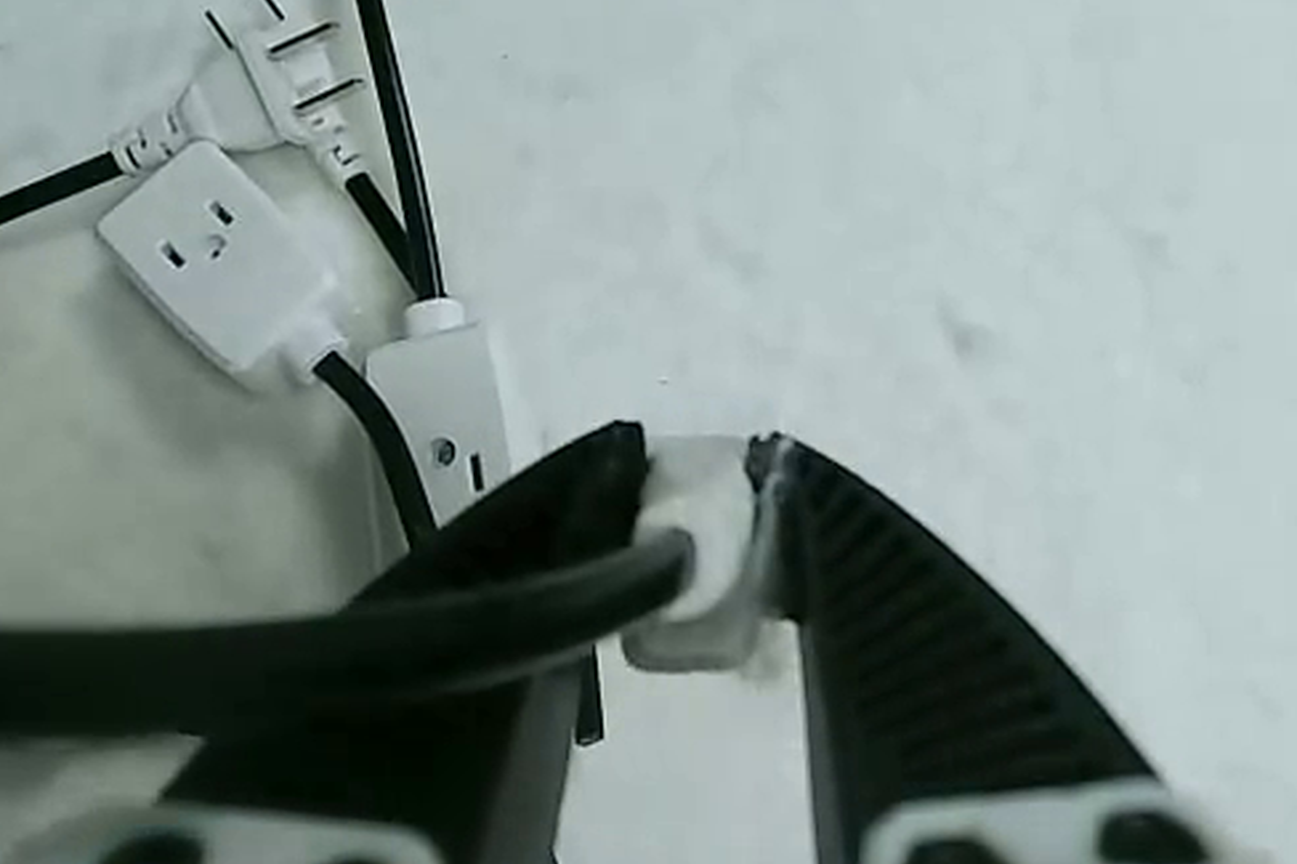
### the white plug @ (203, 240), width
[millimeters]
Somewhere near 29 mm.

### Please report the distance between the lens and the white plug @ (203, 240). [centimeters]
Depth: 23.6 cm.

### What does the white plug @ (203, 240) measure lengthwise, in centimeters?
Somewhere around 5.2 cm.

